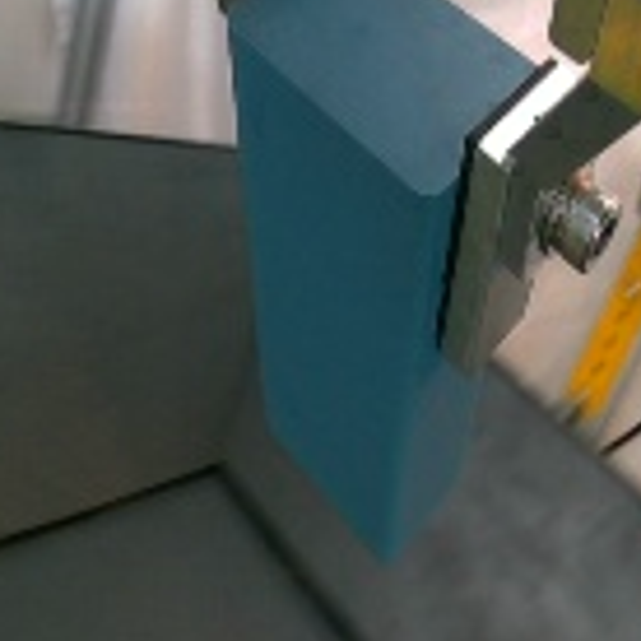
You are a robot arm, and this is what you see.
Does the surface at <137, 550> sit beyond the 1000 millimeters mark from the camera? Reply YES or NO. NO
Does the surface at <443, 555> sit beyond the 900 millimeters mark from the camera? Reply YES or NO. NO
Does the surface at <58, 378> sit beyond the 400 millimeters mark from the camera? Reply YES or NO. YES
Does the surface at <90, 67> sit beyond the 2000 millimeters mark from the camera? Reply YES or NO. NO
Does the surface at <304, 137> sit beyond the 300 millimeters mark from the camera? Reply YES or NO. NO
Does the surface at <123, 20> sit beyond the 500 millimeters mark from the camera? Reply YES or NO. YES
